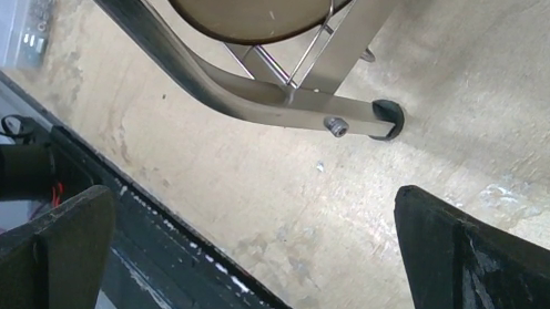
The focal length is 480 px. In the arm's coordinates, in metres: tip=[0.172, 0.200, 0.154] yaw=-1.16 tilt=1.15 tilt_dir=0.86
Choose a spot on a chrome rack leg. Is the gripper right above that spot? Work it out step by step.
Chrome rack leg: at (255, 101)
Spot straight below the gripper: (448, 186)
Error right in the image ≈ -0.021 m
Error up in the image ≈ 0.033 m
Image right, in the arm's axes = (cos(yaw), sin(yaw)) = (cos(-1.16), sin(-1.16)) = (0.399, -0.917)
Image up, in the arm's axes = (-sin(yaw), cos(yaw)) = (0.917, 0.399)
Move = error right × image right + error up × image up = -0.021 × (0.399, -0.917) + 0.033 × (0.917, 0.399) = (0.022, 0.032) m
Target = tip + move = (0.172, 0.200) + (0.022, 0.032) = (0.194, 0.232) m
Length of the move = √(0.022² + 0.032²) = 0.039 m
Lined up (within 0.02 m)? 0.039 ≥ 0.02, so no
